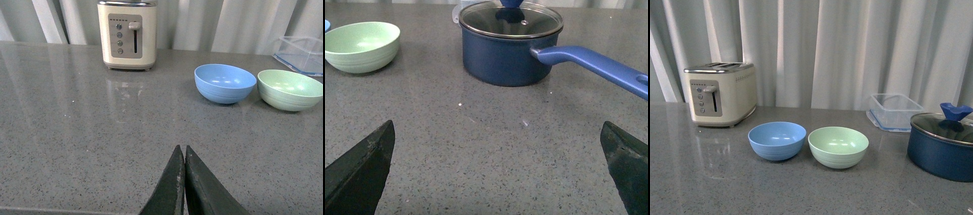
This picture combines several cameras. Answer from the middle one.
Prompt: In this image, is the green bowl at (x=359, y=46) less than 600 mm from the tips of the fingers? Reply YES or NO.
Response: YES

